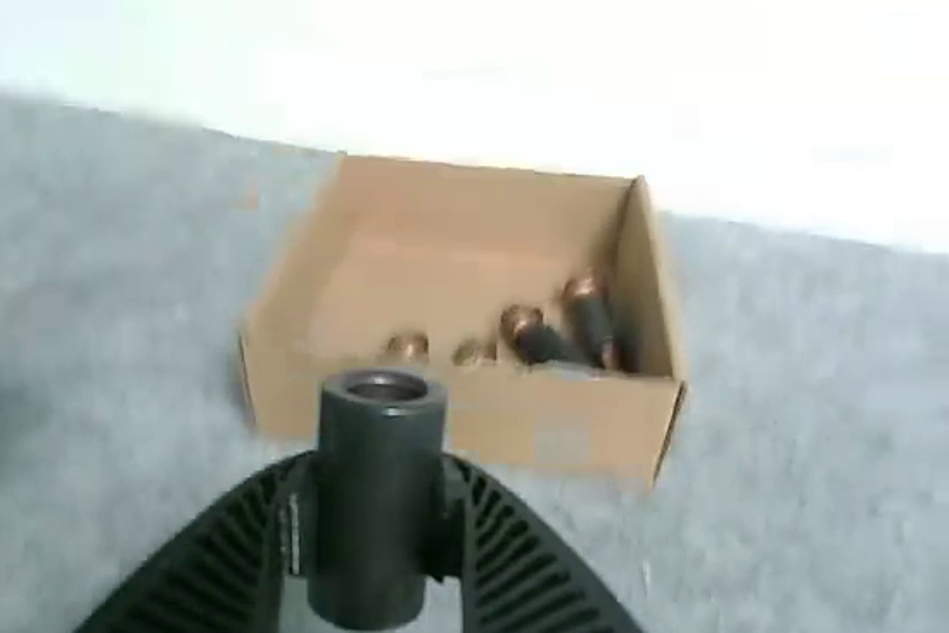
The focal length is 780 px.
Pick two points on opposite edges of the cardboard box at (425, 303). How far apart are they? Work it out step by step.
True size ≈ 15.0 cm
Endpoints: (267, 285), (677, 334)
Size in the image = sqrt((677 - 267)^2 + (334 - 285)^2) = 413 px
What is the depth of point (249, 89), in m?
0.511
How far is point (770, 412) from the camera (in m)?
0.315
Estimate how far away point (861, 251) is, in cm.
41.8
